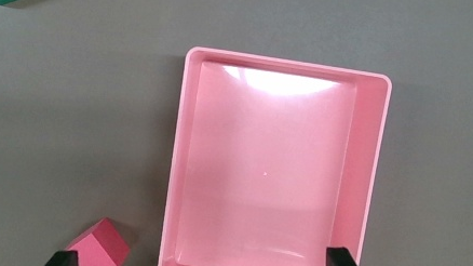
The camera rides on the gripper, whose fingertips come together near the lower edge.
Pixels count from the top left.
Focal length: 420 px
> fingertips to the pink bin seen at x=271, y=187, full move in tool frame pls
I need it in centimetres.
7.3 to the right, 10.8 down and 41.6 forward
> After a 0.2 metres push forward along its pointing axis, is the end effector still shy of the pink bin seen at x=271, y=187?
Yes.
